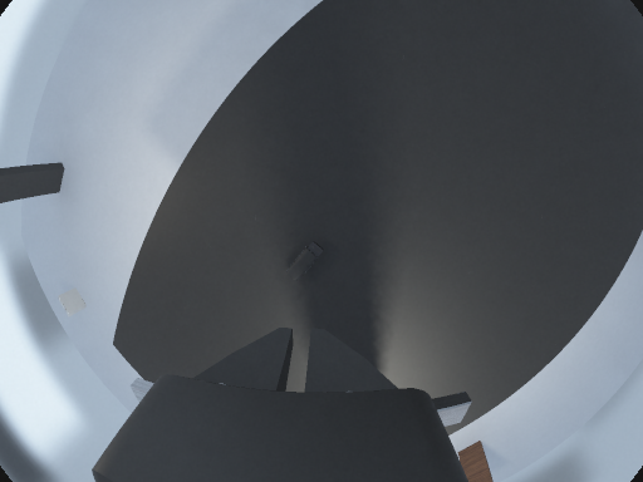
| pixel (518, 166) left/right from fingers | Right by 22.0 centimetres |
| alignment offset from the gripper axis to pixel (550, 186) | Right by 27.4 centimetres, then up by 9.0 centimetres |
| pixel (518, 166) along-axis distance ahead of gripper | 10.8 centimetres |
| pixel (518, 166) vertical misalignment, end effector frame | Up by 10.6 centimetres |
